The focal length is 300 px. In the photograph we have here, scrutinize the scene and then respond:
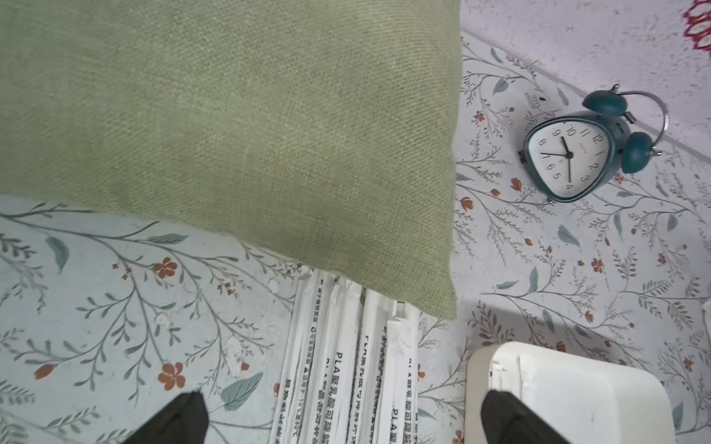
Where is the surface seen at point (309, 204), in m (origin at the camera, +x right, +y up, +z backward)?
(-0.026, 0.009, -0.167)

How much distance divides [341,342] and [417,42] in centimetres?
19.8

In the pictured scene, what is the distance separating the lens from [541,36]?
414 mm

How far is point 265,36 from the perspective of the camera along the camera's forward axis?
13.9cm

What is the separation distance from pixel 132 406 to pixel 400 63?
26.5 cm

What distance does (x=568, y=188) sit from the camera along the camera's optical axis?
0.326 metres

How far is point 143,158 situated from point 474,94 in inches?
13.55

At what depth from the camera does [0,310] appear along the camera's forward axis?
0.199 meters

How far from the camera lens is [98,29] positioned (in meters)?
0.128

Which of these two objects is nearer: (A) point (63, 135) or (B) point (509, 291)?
(A) point (63, 135)

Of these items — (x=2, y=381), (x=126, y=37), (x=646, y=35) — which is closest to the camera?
(x=126, y=37)

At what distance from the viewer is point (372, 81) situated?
15.6 centimetres

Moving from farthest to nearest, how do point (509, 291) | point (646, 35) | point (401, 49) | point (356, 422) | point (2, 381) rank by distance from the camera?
point (646, 35) → point (509, 291) → point (2, 381) → point (401, 49) → point (356, 422)

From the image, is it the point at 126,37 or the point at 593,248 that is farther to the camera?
the point at 593,248

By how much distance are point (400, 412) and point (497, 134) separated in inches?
11.63

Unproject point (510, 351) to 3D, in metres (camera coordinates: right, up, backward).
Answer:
(0.130, -0.102, -0.250)

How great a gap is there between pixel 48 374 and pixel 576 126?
480 mm

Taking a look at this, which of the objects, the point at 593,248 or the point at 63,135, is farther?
the point at 593,248

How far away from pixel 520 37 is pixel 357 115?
37.9 cm

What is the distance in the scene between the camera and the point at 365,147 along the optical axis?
164 mm

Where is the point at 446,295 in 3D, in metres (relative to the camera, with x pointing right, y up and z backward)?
(0.059, -0.046, -0.198)

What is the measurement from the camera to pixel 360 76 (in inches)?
6.04

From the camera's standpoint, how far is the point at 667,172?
0.423 meters
